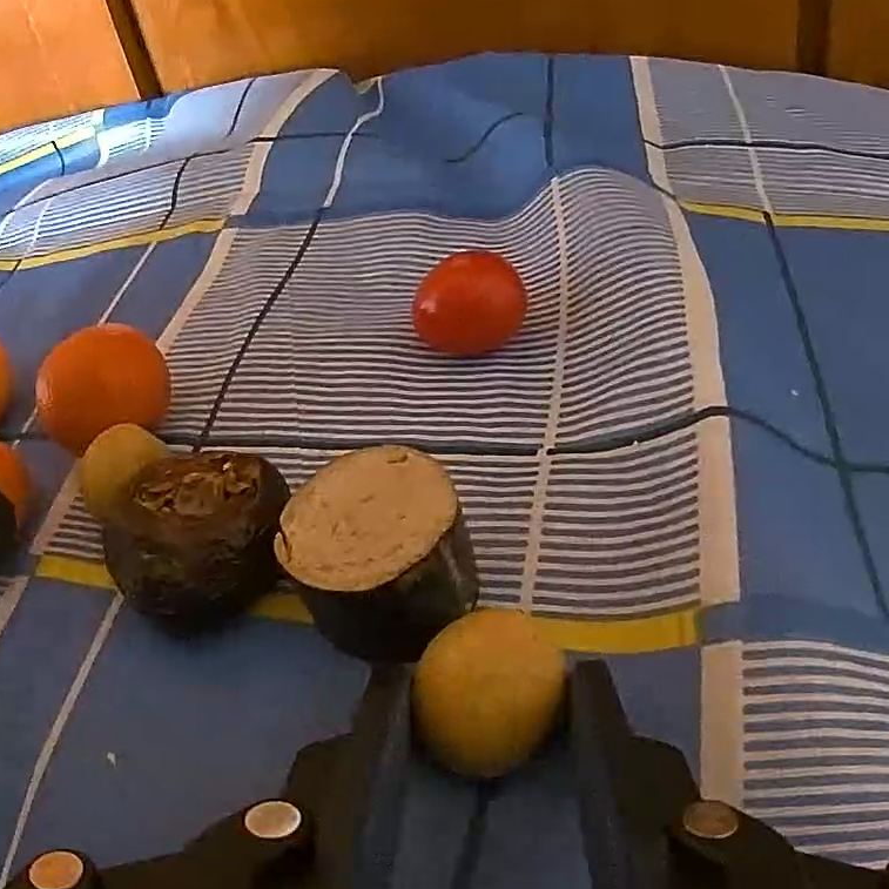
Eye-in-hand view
The distance between the camera and the small yellow fruit located at (487, 679) comes out to 11 cm.
Edge to edge, the small yellow fruit located at (487, 679) spans 3 cm.
The red tomato measures 3 cm across.
